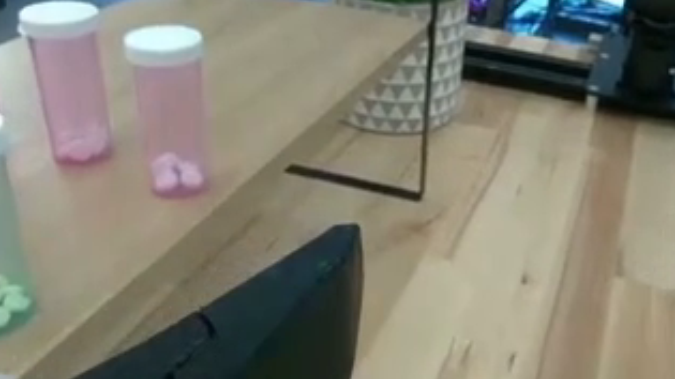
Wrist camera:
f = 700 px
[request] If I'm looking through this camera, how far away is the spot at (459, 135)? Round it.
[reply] That's 0.64 meters.
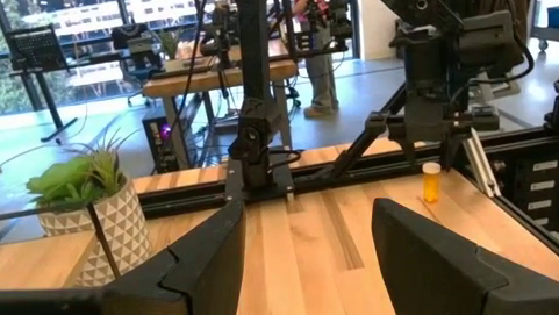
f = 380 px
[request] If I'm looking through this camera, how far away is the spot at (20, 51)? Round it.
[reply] That's 3.41 meters.
